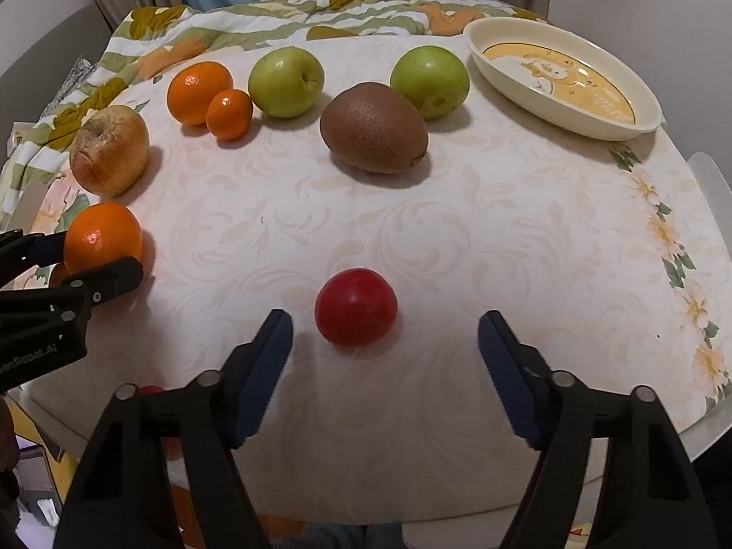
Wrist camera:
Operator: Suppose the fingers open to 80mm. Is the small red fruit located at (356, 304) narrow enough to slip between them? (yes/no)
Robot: Yes
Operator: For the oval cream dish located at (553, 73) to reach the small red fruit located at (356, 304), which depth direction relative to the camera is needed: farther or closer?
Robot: Closer
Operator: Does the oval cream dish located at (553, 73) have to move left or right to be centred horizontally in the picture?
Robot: Left
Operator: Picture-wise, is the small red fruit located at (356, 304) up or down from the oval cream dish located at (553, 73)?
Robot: Down
